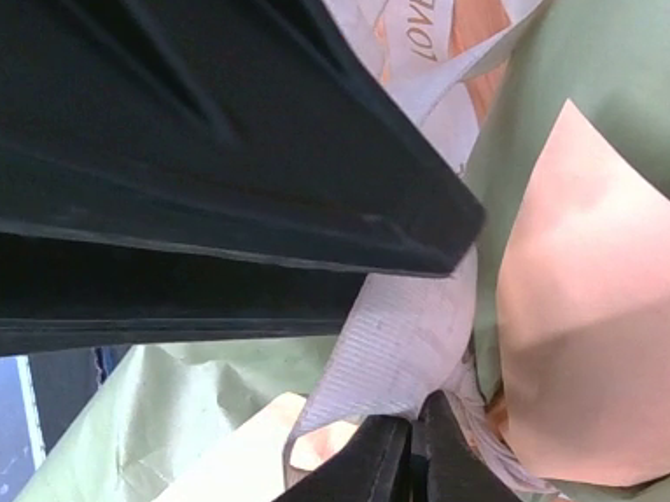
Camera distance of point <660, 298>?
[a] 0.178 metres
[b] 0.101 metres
b
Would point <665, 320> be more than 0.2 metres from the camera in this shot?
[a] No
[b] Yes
a
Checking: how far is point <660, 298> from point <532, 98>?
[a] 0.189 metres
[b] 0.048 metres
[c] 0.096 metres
b
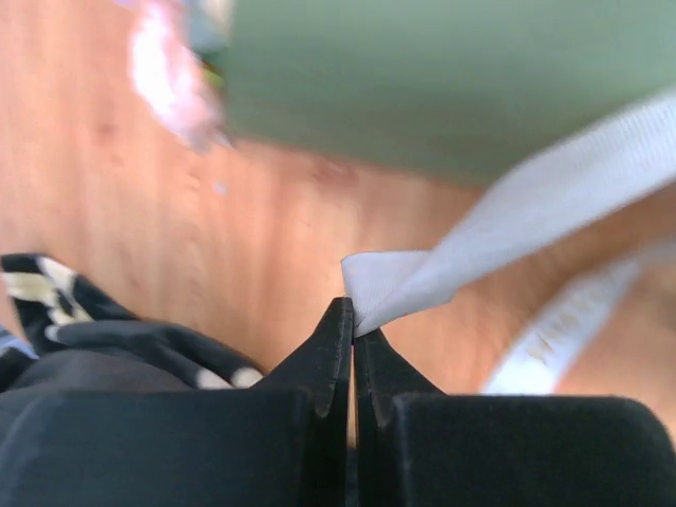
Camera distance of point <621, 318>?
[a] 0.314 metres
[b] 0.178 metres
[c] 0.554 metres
b
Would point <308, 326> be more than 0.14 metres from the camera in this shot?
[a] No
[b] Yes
b
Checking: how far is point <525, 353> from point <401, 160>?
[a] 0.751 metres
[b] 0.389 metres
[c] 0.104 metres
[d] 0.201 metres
c
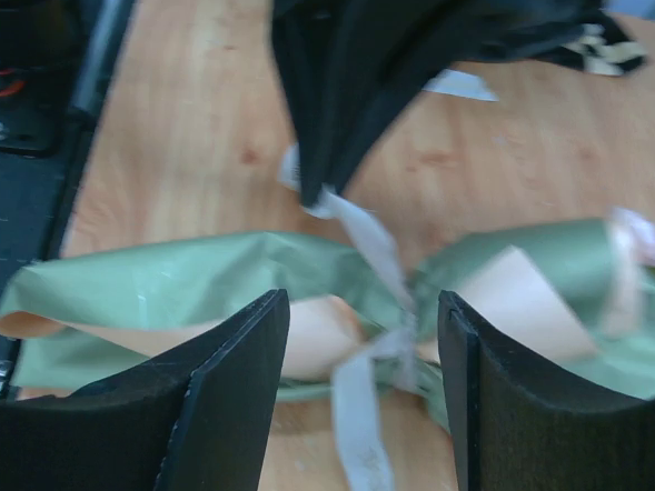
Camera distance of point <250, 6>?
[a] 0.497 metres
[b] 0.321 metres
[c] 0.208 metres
a
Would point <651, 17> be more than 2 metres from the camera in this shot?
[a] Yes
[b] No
b
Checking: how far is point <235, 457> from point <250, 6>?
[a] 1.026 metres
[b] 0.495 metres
b
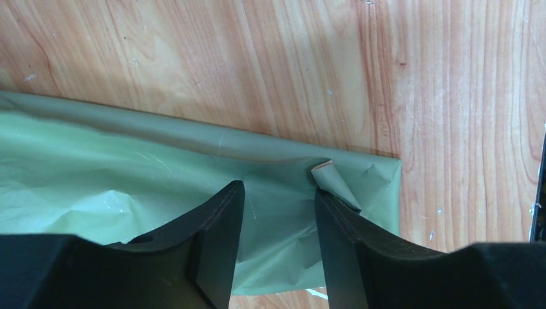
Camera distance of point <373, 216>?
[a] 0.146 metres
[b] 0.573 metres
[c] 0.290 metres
a
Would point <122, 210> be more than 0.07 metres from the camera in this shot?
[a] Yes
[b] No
a
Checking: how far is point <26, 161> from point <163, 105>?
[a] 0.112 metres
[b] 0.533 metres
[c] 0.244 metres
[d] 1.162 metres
a
